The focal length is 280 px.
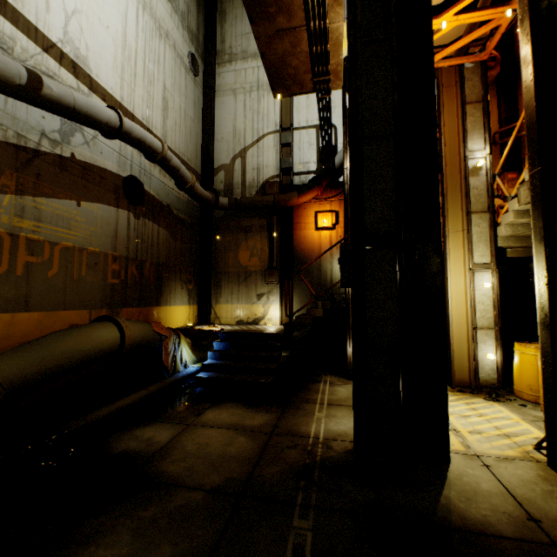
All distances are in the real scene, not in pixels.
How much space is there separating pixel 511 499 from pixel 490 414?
274 centimetres

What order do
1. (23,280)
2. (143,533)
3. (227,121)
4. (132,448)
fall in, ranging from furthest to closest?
(227,121), (23,280), (132,448), (143,533)

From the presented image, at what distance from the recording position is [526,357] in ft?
19.8

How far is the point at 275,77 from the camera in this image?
754cm

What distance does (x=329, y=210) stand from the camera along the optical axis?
10.7 metres

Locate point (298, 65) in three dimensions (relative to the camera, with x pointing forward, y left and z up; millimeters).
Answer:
(7141, -502, 5456)

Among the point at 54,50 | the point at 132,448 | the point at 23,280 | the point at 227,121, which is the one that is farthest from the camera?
the point at 227,121

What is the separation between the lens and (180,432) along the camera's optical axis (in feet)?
15.3

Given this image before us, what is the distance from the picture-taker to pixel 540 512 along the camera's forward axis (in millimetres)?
2908

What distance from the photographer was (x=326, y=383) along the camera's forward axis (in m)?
7.34

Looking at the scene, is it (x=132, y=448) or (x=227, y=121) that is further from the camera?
(x=227, y=121)

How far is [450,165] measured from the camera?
24.4 feet

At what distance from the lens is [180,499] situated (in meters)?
3.07

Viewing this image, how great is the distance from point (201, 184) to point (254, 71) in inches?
208

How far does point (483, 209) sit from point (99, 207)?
966 centimetres

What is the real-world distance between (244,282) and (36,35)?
27.1 feet

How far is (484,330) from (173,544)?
7721 mm

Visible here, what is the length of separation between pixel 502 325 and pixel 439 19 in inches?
344

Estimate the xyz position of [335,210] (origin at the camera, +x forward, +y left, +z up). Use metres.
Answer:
(10.64, -2.18, 2.61)

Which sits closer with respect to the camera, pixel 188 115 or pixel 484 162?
pixel 484 162

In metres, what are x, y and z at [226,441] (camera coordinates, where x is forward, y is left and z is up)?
(4.33, 0.80, -2.54)

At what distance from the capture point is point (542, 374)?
149 inches

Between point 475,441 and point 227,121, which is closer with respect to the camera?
point 475,441
